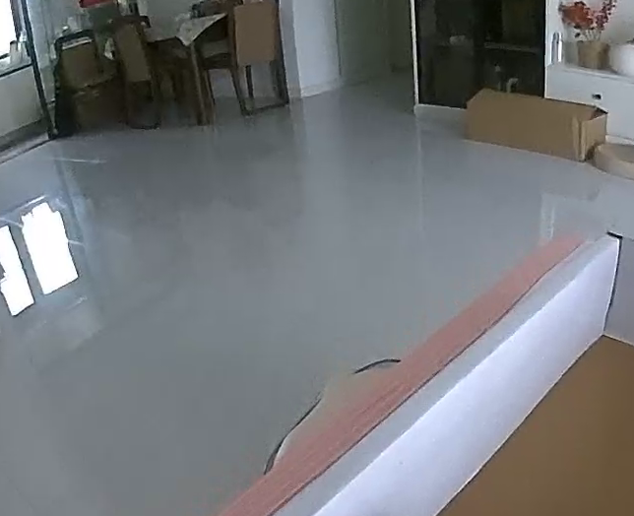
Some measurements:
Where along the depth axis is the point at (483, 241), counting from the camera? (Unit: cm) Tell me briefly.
The point at (483, 241) has a depth from the camera of 197.7 centimeters.
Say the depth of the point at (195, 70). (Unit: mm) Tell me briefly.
The camera sees the point at (195, 70) at a depth of 3852 millimeters.
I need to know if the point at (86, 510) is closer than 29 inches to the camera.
No.
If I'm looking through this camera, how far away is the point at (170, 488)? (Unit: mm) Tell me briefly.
The point at (170, 488) lies at roughly 1162 millimeters from the camera.
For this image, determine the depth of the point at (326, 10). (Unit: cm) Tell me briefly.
The estimated depth of the point at (326, 10) from the camera is 398.5 centimeters.
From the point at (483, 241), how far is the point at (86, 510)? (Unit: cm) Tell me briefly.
The point at (483, 241) and the point at (86, 510) are 145.3 centimeters apart.
